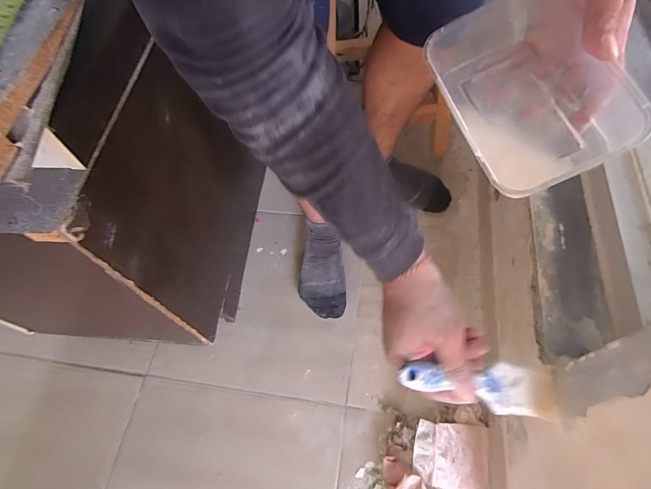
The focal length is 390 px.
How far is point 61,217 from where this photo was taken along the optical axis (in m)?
0.360

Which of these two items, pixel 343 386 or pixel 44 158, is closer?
pixel 44 158

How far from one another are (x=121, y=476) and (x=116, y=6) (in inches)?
28.29

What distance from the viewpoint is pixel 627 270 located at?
1.489 feet

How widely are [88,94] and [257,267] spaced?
1.713ft

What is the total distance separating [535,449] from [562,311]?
16.4 cm

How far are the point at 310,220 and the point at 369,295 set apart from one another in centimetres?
20.3

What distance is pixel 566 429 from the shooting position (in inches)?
15.23

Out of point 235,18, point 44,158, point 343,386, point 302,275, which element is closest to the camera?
point 235,18

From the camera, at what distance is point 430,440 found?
62.0 cm

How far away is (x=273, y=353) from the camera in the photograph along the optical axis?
768 mm

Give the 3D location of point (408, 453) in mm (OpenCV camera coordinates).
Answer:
(136, 341, 638)

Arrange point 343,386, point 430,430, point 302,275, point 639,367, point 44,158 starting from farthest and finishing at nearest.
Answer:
point 302,275, point 343,386, point 430,430, point 44,158, point 639,367

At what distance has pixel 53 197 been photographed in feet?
1.225

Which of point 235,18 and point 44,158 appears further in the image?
point 44,158

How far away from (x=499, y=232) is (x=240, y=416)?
1.876 feet

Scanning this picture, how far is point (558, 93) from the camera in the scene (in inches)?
13.66

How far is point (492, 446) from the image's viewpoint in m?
0.632

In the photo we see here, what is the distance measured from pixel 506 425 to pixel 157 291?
1.724 ft

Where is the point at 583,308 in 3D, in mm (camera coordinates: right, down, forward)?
(308, 77, 468)

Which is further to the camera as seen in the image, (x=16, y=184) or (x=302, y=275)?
(x=302, y=275)

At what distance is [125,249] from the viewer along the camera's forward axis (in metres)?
0.445

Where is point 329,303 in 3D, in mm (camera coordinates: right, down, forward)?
(7, 117, 779)
